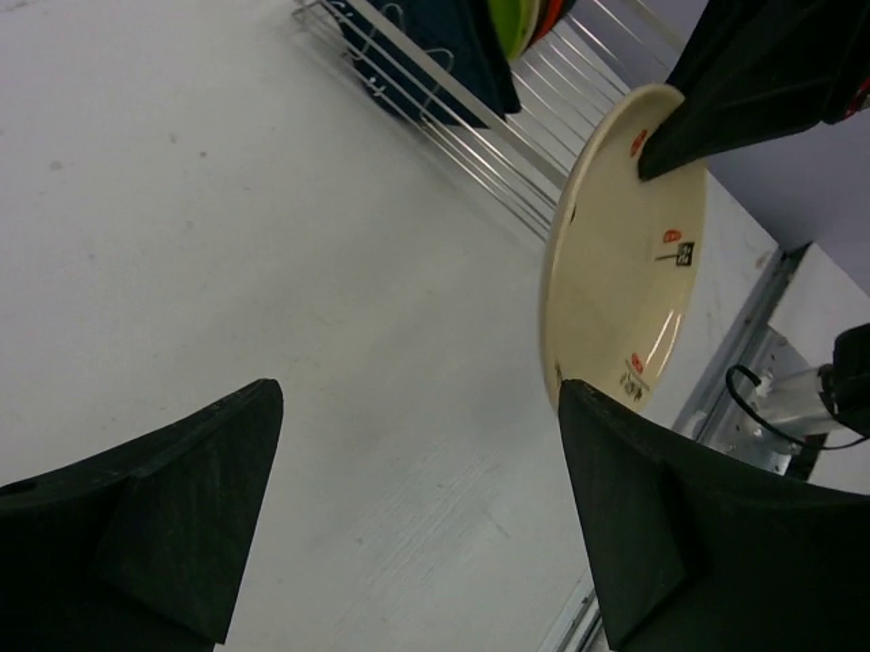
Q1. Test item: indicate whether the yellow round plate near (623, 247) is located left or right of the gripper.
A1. right

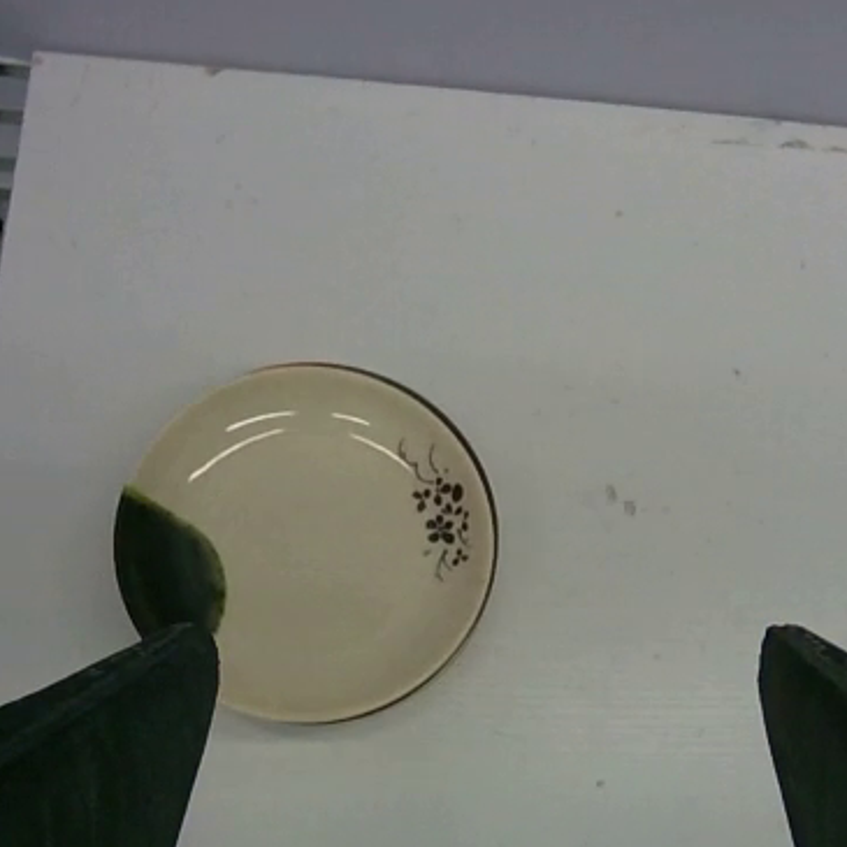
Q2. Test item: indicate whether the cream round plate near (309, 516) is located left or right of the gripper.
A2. left

